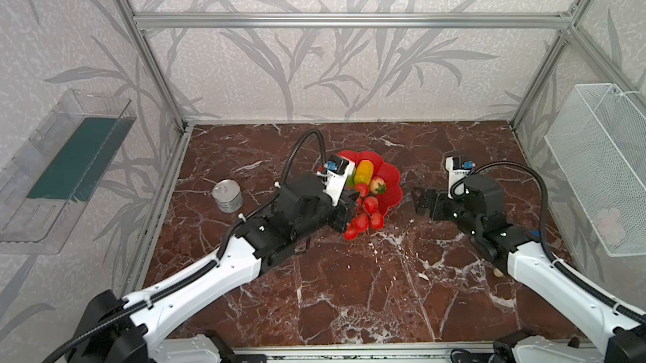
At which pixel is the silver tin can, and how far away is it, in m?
(227, 193), 0.988 m
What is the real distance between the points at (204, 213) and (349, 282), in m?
0.459
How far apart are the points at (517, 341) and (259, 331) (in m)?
0.542
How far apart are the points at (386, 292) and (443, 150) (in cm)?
51.9
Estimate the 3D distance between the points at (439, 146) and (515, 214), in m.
0.308
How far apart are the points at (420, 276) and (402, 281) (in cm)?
5.0
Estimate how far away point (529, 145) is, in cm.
123.0
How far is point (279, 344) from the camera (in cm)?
79.8
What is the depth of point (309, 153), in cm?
116.1
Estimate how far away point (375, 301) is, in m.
0.856
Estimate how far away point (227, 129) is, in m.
1.228
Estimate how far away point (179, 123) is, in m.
1.236
